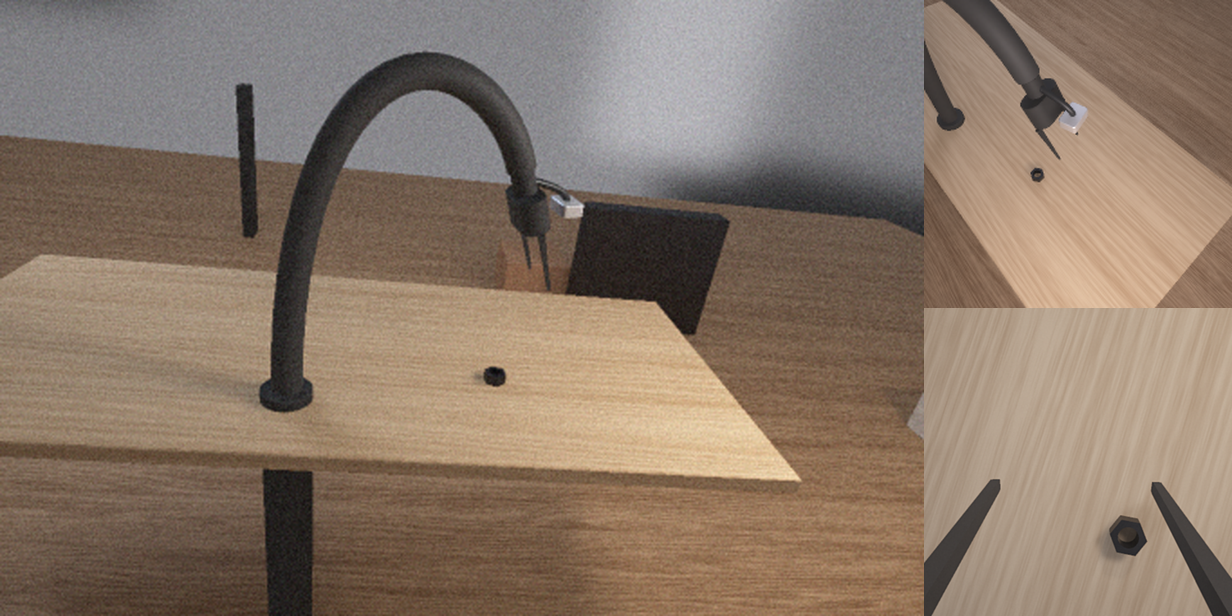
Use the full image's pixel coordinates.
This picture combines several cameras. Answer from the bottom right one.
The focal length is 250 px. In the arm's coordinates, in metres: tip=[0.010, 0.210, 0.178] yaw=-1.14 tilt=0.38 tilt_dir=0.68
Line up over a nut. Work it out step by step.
Nut: pixel (1130, 545)
Going straight down, the gripper lands at: (1091, 462)
Offset right in the image ≈ 0.050 m
Offset up in the image ≈ -0.098 m
Image right, in the arm's axes = (cos(yaw), sin(yaw)) = (cos(-1.14), sin(-1.14)) = (0.418, -0.909)
Image up, in the arm's axes = (-sin(yaw), cos(yaw)) = (0.909, 0.418)
Move = offset right · image right + offset up · image up = 0.050 · (0.418, -0.909) + (-0.098) · (0.909, 0.418) = (-0.068, -0.086) m
Target = tip + move = (0.010, 0.210) + (-0.068, -0.086) = (-0.058, 0.124) m
Distance to move = √((-0.068)² + (-0.086)²) = 0.110 m
Lined up before the move (within 0.02 m)? 0.110 ≥ 0.02, so no
